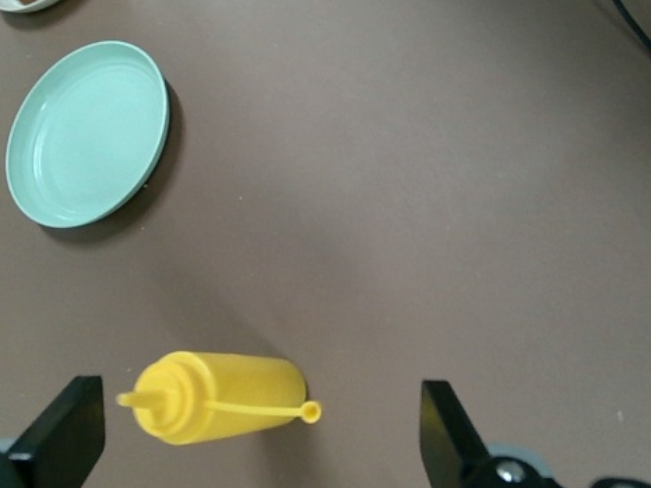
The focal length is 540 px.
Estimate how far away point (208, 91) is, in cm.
51.9
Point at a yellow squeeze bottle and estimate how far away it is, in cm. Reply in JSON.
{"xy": [192, 397], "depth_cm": 27.3}
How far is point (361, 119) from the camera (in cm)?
45.0
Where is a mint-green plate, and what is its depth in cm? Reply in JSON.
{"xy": [90, 129], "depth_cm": 55.5}
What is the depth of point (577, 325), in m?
0.349
